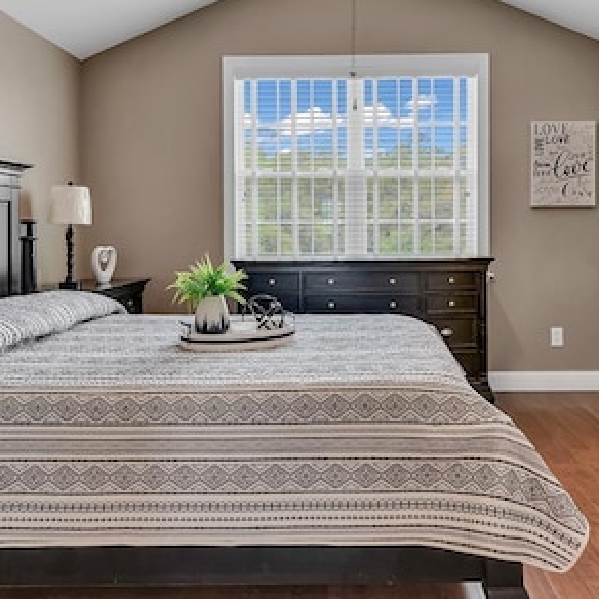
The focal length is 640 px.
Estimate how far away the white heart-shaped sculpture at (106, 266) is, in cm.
413.7
